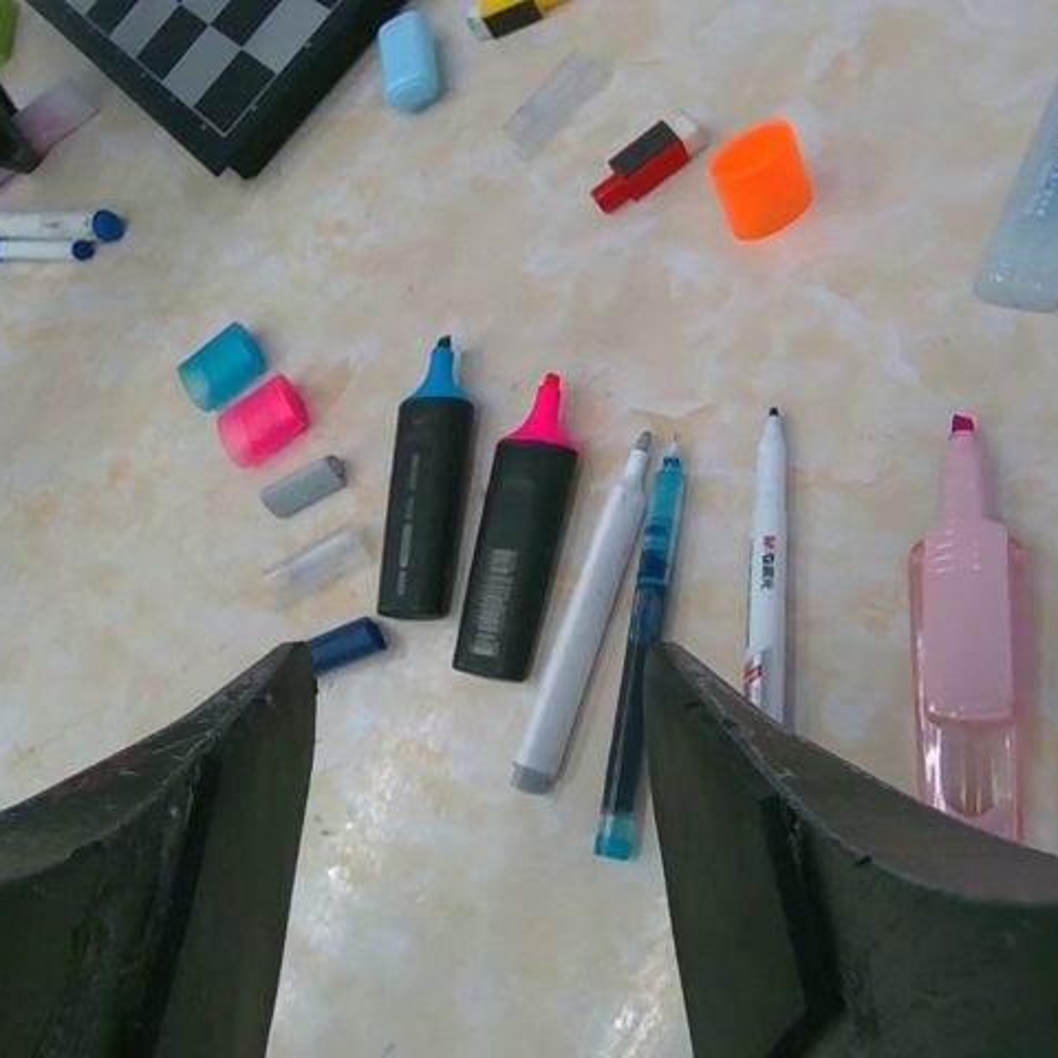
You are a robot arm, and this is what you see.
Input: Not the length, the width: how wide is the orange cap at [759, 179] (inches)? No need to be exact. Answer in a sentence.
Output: The breadth of the orange cap at [759, 179] is about 1 in.
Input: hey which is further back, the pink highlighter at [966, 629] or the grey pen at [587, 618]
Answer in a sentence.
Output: From the camera's viewpoint, the farther of the pink highlighter at [966, 629] and the grey pen at [587, 618] is the grey pen.
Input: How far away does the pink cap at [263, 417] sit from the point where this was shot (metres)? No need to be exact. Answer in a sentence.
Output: Looking through the camera, the pink cap at [263, 417] is about 0.36 m away.
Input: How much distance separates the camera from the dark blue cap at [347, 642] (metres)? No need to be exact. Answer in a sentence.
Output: The dark blue cap at [347, 642] is at a depth of 0.31 m.
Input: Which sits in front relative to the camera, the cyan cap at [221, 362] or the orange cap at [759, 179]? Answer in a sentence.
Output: Out of the cyan cap at [221, 362] and the orange cap at [759, 179], closest to the camera is the orange cap.
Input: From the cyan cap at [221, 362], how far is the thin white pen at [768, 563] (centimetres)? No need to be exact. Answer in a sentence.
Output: A string stretched from the cyan cap at [221, 362] to the thin white pen at [768, 563] would measure 24 cm.
